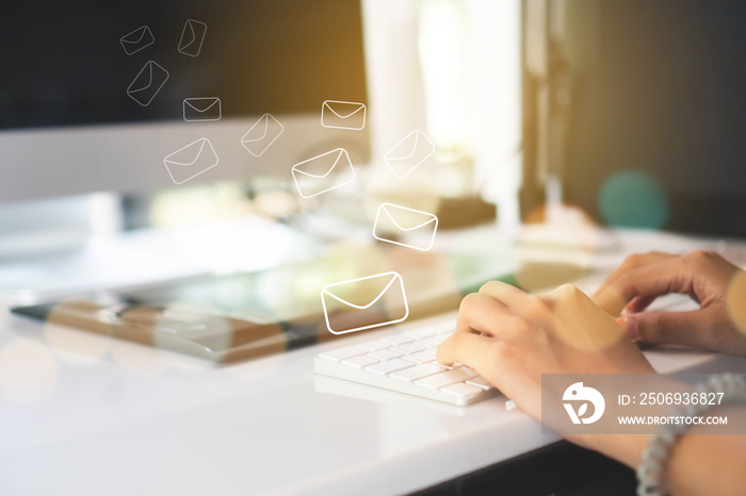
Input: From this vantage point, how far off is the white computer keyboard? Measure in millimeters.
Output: Approximately 645 millimeters.
